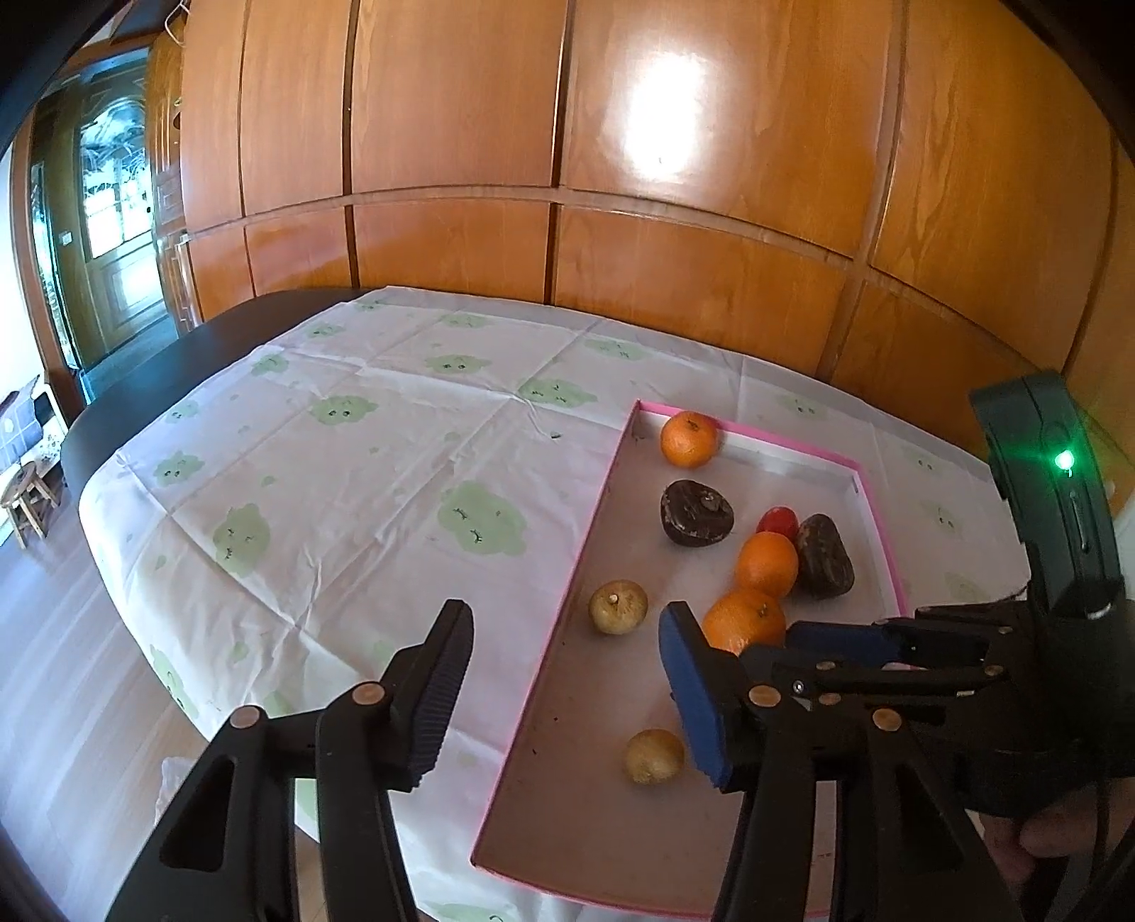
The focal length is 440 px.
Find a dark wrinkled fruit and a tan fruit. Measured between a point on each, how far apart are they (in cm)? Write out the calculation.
Dark wrinkled fruit: at (695, 513), depth ≈ 23.5 cm
Tan fruit: at (616, 606), depth ≈ 18.9 cm
Offset across the image ≈ 6.3 cm
Depth offset = 23.5 - 18.9 = 4.6 cm
Straight-line distance = √(offset across the image² + depth offset²) = √(6.3² + 4.6²) = 7.8 cm
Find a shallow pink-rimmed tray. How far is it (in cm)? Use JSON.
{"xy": [565, 827], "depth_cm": 13.4}
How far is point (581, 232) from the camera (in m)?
0.482
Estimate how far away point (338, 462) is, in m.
0.289
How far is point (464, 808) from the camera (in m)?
0.138
